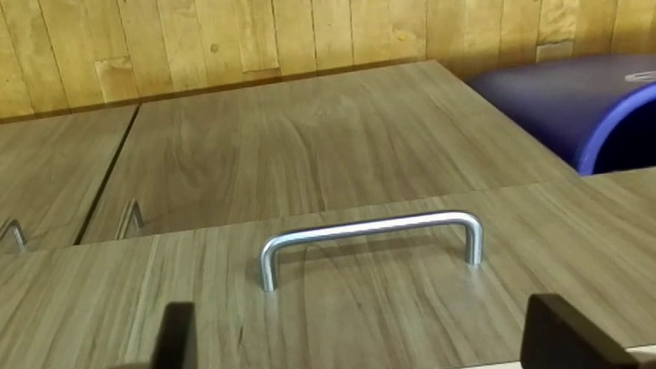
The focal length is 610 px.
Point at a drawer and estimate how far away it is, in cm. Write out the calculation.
Location: (379, 136)
Edge pixels: (112, 172), (508, 118)
Size in pixels = √((508 - 112)² + (172 - 118)²) = 400 px
True size ≈ 43.2 cm
Distance = focal length · true size / size in pixels = 610 · 43.2 / 400 = 65.9 cm
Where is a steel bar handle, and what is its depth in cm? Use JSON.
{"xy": [129, 215], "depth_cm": 55.9}
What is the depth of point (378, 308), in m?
0.248
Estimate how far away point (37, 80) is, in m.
0.978
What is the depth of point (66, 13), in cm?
93.0
